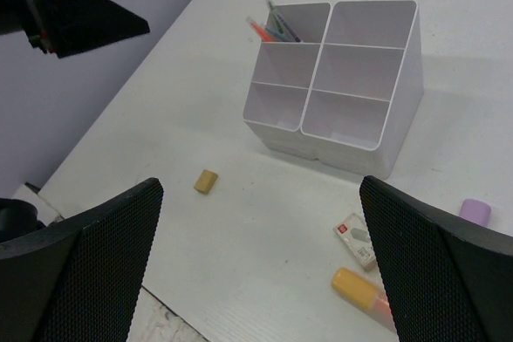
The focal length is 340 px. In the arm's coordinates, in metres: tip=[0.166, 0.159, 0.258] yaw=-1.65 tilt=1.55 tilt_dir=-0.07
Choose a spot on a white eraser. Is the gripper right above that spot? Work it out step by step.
White eraser: pixel (352, 230)
Where the gripper would land: (375, 298)
Gap right in the image ≈ -0.009 m
Gap up in the image ≈ 0.068 m
Image right, in the arm's axes = (cos(yaw), sin(yaw)) = (cos(-1.65), sin(-1.65)) = (-0.079, -0.997)
Image up, in the arm's axes = (-sin(yaw), cos(yaw)) = (0.997, -0.079)
Move = gap right × image right + gap up × image up = -0.009 × (-0.079, -0.997) + 0.068 × (0.997, -0.079) = (0.069, 0.004) m
Goal = tip + move = (0.166, 0.159) + (0.069, 0.004) = (0.235, 0.163) m
Distance to move = √(0.069² + 0.004²) = 0.069 m
Lined up (within 0.02 m)? 0.069 ≥ 0.02, so no
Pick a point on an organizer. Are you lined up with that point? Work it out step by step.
Organizer: pixel (335, 97)
Where the gripper would land: (375, 298)
Gap right in the image ≈ 0.010 m, ignoring height (the point only appears left of the landing spot because of the viewpoint)
Gap up in the image ≈ 0.193 m
Image right, in the arm's axes = (cos(yaw), sin(yaw)) = (cos(-1.65), sin(-1.65)) = (-0.079, -0.997)
Image up, in the arm's axes = (-sin(yaw), cos(yaw)) = (0.997, -0.079)
Move = gap right × image right + gap up × image up = 0.010 × (-0.079, -0.997) + 0.193 × (0.997, -0.079) = (0.192, -0.025) m
Goal = tip + move = (0.166, 0.159) + (0.192, -0.025) = (0.358, 0.134) m
Distance to move = √(0.192² + (-0.025)²) = 0.194 m
Lined up (within 0.02 m)? 0.194 ≥ 0.02, so no
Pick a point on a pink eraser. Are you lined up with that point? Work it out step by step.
Pink eraser: pixel (476, 211)
Where the gripper would land: (375, 298)
Gap right in the image ≈ 0.107 m
Gap up in the image ≈ 0.064 m
Image right, in the arm's axes = (cos(yaw), sin(yaw)) = (cos(-1.65), sin(-1.65)) = (-0.079, -0.997)
Image up, in the arm's axes = (-sin(yaw), cos(yaw)) = (0.997, -0.079)
Move = gap right × image right + gap up × image up = 0.107 × (-0.079, -0.997) + 0.064 × (0.997, -0.079) = (0.055, -0.112) m
Goal = tip + move = (0.166, 0.159) + (0.055, -0.112) = (0.221, 0.047) m
Distance to move = √(0.055² + (-0.112)²) = 0.125 m
Lined up (within 0.02 m)? 0.125 ≥ 0.02, so no
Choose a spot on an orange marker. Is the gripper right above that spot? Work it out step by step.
Orange marker: pixel (263, 34)
Where the gripper would land: (375, 298)
Gap right in the image ≈ -0.061 m
Gap up in the image ≈ 0.305 m
Image right, in the arm's axes = (cos(yaw), sin(yaw)) = (cos(-1.65), sin(-1.65)) = (-0.079, -0.997)
Image up, in the arm's axes = (-sin(yaw), cos(yaw)) = (0.997, -0.079)
Move = gap right × image right + gap up × image up = -0.061 × (-0.079, -0.997) + 0.305 × (0.997, -0.079) = (0.309, 0.037) m
Goal = tip + move = (0.166, 0.159) + (0.309, 0.037) = (0.475, 0.196) m
Distance to move = √(0.309² + 0.037²) = 0.311 m
Lined up (within 0.02 m)? 0.311 ≥ 0.02, so no
